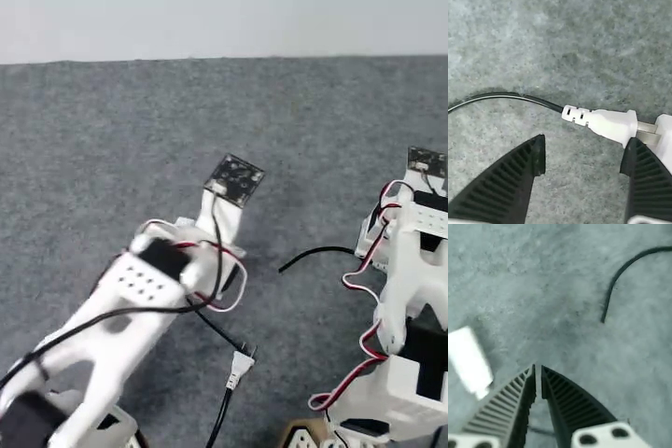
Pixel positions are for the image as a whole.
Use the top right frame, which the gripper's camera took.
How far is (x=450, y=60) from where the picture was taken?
136mm

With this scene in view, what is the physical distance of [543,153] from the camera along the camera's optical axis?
0.386 ft

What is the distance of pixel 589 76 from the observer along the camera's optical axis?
0.442 feet

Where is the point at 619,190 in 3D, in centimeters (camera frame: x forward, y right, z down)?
(15.9, 3.6, 4.9)

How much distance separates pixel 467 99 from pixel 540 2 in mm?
66

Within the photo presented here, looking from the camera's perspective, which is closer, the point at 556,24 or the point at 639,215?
the point at 639,215

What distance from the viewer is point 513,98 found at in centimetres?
14.1

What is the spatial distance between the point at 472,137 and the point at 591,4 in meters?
0.099

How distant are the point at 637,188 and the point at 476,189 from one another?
5.8 centimetres

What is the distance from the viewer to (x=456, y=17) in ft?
0.423

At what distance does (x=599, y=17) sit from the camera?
124 mm

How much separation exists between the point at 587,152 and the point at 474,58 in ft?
0.267

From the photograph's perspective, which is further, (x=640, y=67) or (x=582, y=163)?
(x=582, y=163)

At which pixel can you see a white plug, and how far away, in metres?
(607, 123), 0.129 metres

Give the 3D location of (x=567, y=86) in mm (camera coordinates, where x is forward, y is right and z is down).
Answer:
(137, 4, -14)

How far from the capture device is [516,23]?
0.420 ft

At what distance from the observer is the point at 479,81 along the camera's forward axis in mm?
140

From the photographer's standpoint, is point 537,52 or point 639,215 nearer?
point 639,215
